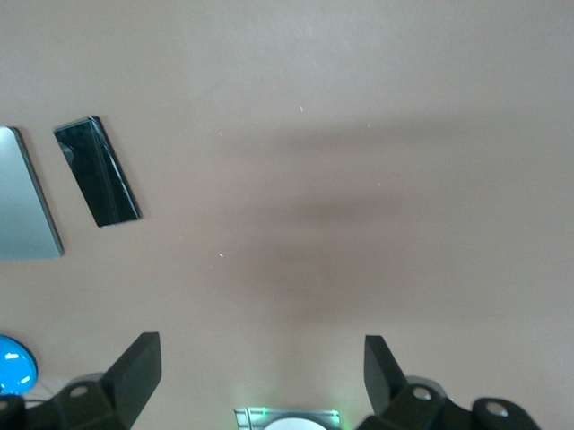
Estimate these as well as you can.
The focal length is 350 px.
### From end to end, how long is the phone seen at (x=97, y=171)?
15.8 centimetres

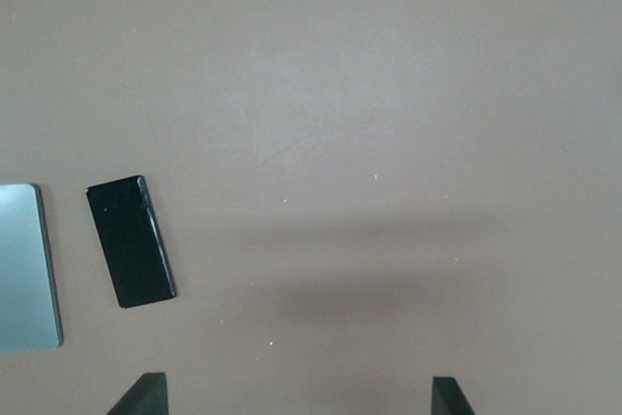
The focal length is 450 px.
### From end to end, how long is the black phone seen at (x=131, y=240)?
16.0 centimetres

